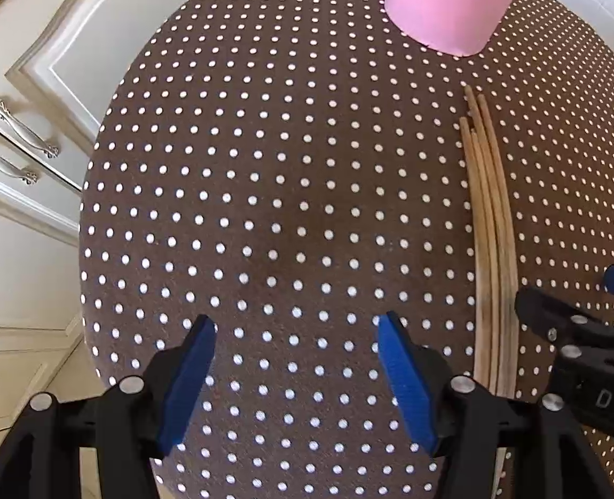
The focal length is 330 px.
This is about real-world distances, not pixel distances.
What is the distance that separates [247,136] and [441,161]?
9.8 centimetres

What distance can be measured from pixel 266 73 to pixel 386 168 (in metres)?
0.082

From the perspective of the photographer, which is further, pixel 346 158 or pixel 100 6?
pixel 100 6

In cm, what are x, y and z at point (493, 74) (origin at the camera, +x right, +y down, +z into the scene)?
(12.3, -11.2, 16.7)

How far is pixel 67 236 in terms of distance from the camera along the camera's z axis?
0.454 meters

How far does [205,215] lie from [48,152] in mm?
347

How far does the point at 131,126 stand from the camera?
0.149 metres

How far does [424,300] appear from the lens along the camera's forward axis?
0.455 feet

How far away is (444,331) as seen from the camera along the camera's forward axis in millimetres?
135

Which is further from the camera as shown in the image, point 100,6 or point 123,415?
point 100,6

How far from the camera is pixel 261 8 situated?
0.171 metres

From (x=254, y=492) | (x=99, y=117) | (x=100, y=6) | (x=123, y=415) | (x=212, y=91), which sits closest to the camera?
(x=123, y=415)

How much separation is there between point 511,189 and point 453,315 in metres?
0.077

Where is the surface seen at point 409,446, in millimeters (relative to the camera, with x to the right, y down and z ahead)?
(47, 89, 124)

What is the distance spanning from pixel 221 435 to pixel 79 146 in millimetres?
425

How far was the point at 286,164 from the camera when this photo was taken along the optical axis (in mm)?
147

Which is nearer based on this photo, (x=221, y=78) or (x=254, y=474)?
(x=254, y=474)

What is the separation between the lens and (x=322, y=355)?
0.431 feet

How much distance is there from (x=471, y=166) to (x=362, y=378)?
0.114 m

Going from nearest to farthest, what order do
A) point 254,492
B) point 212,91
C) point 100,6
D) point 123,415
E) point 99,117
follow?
point 123,415
point 254,492
point 212,91
point 100,6
point 99,117

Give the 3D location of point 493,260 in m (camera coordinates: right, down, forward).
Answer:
(0.088, 0.006, 0.138)

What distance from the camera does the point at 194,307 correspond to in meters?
0.133

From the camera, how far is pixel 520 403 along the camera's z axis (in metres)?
0.068
